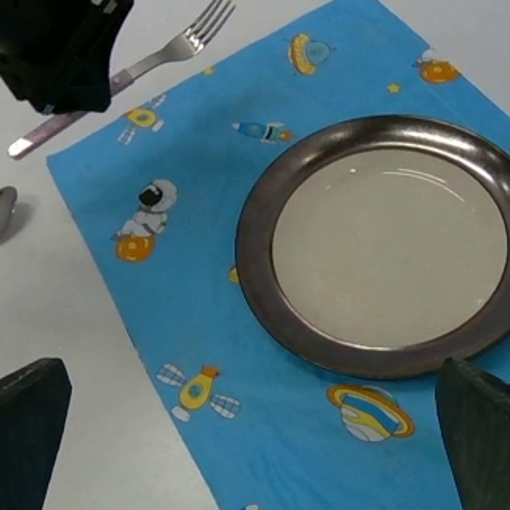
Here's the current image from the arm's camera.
The cloth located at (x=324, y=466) lies to the gripper's right.
The horizontal offset in the image from the tool tip to the fork is 1.8 inches to the left.
To grasp the plate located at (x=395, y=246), the jaws have to slide right.
The fingertips would draw level with the plate after a forward move of 9.6 inches.
